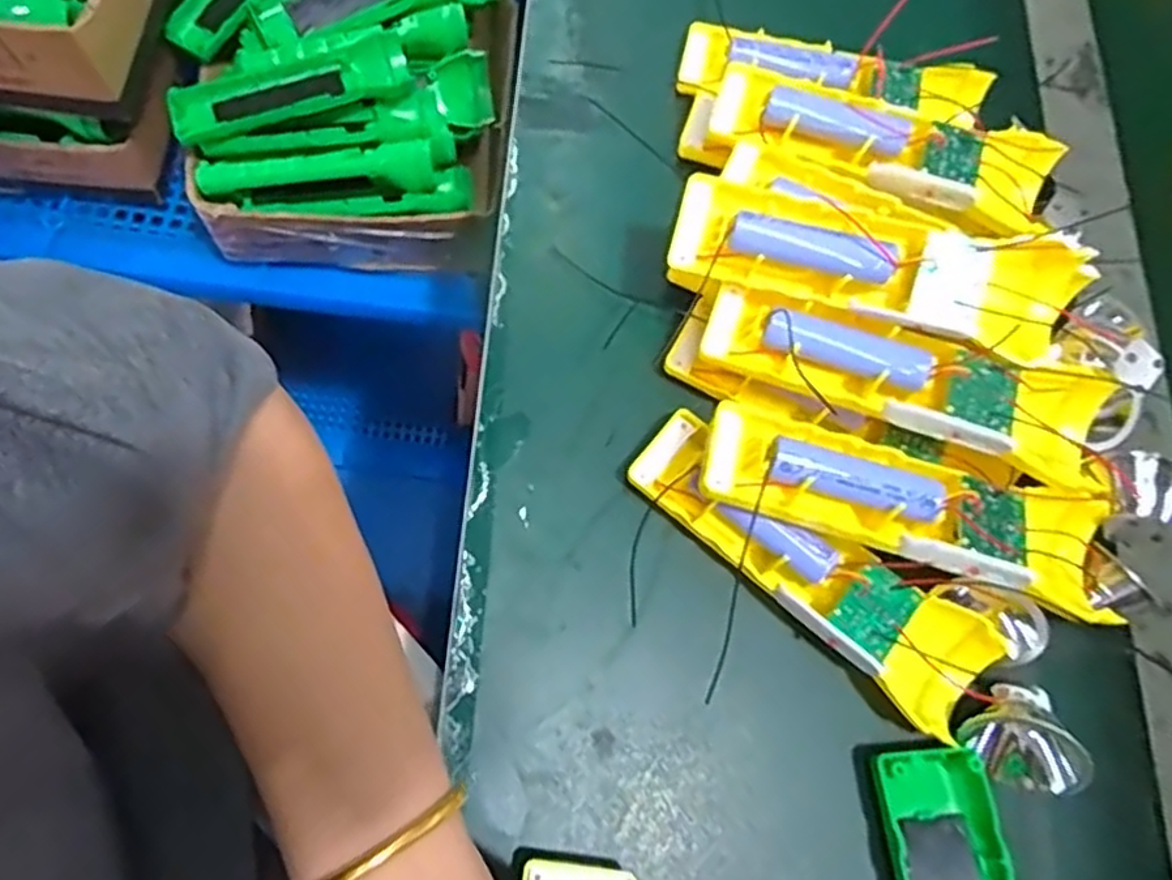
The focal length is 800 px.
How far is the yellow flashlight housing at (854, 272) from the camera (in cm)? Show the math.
Opposite edges: (677, 210), (1075, 301)
Actual span ≈ 17.5 cm
Span in the image = √((1075 - 677)² + (301 - 210)²) = 408 px
Depth = focal length × actual span / span in the image = 800 × 17.5 / 408 = 34.3 cm
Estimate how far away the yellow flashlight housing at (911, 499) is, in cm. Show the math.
Opposite edges: (705, 452), (1111, 567)
Actual span ≈ 17.3 cm
Span in the image = √((1111 - 705)² + (567 - 452)²) = 422 px
Depth = focal length × actual span / span in the image = 800 × 17.3 / 422 = 32.8 cm
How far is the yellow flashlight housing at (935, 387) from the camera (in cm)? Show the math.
Opposite edges: (705, 333), (1091, 436)
Actual span ≈ 17.0 cm
Span in the image = √((1091 - 705)² + (436 - 333)²) = 400 px
Depth = focal length × actual span / span in the image = 800 × 17.0 / 400 = 34.0 cm
